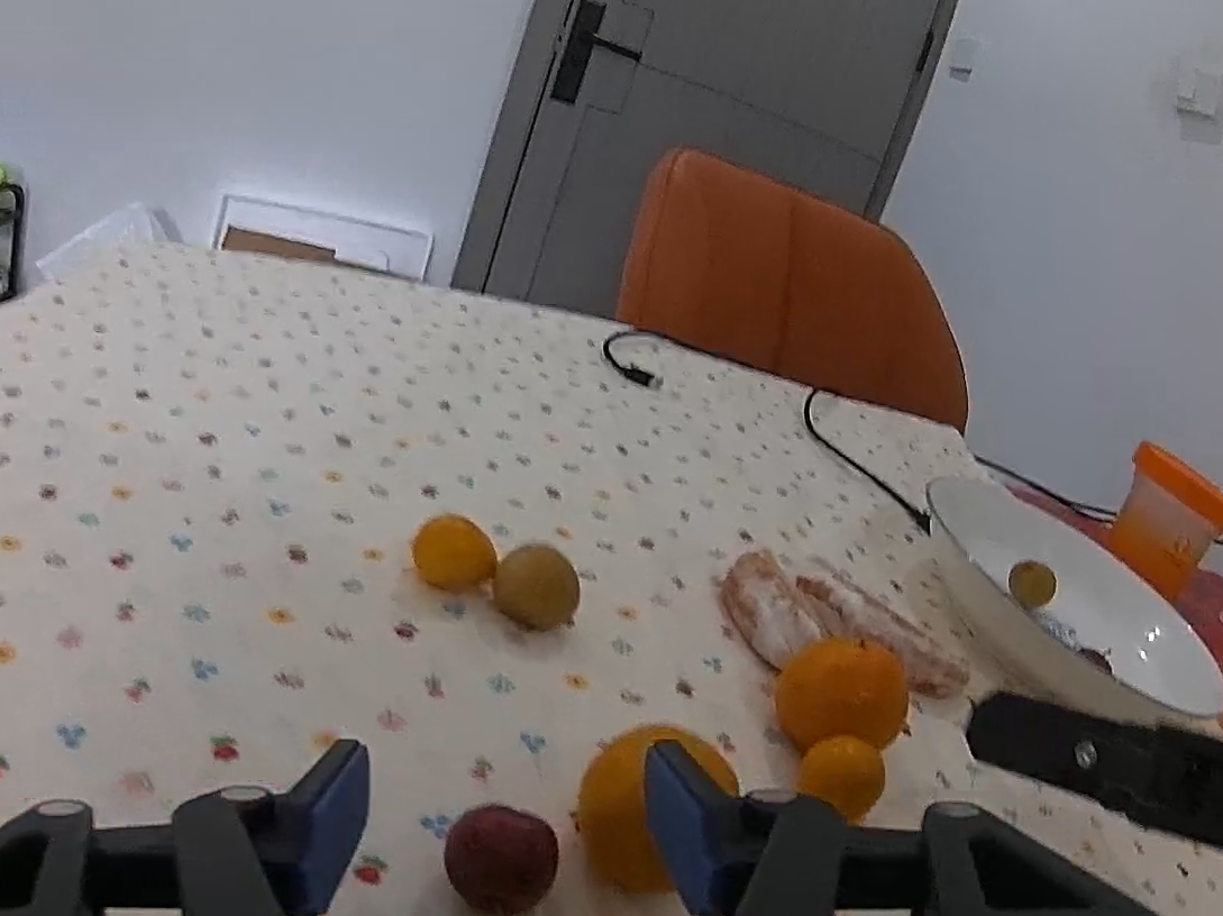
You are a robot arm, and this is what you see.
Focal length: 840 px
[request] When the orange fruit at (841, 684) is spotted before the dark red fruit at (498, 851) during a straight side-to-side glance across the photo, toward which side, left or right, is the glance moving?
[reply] Left
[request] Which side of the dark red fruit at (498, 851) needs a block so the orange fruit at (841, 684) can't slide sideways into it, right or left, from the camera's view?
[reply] Right
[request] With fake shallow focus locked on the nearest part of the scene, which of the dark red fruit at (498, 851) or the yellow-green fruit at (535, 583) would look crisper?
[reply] The dark red fruit
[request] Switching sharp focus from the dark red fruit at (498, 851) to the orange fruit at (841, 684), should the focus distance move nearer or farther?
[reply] Farther
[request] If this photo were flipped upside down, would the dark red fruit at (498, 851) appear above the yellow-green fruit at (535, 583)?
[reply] Yes
